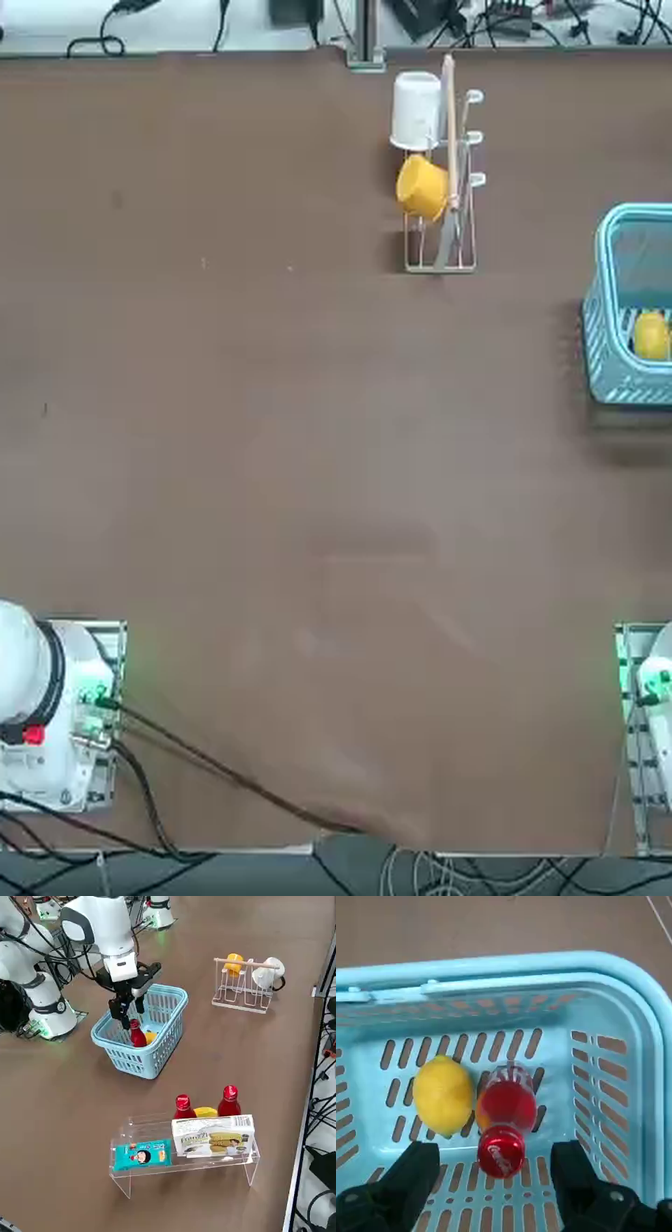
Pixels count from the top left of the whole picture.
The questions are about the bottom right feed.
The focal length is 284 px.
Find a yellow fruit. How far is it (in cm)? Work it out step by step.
Position in the image: (443, 1095)
Opposite edges: (424, 1123), (462, 1066)
Apparent size = √((462 - 424)² + (1123 - 1066)²) = 69 px
Real size ≈ 7.2 cm
Distance from the camera = focal length · real size / apparent size = 284 · 7.2 / 69 = 29.6 cm
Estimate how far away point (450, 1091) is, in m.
0.290
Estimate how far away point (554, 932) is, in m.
0.319
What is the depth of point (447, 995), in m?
0.161
